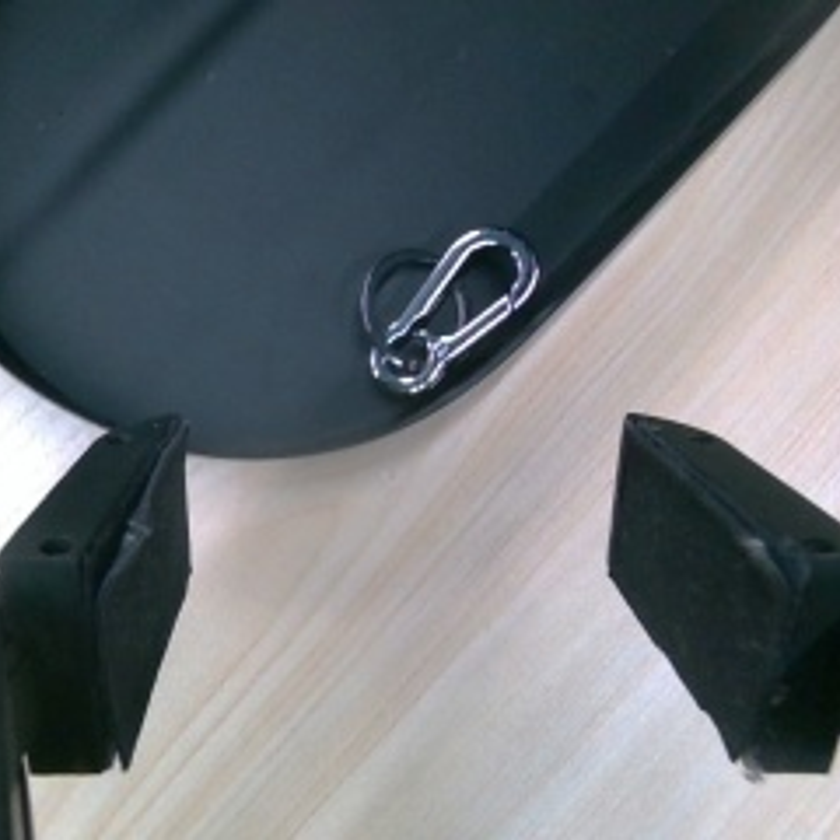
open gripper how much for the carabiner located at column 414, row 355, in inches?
0.7
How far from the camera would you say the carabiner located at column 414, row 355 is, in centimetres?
18.7
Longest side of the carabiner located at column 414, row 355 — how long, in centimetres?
4.8
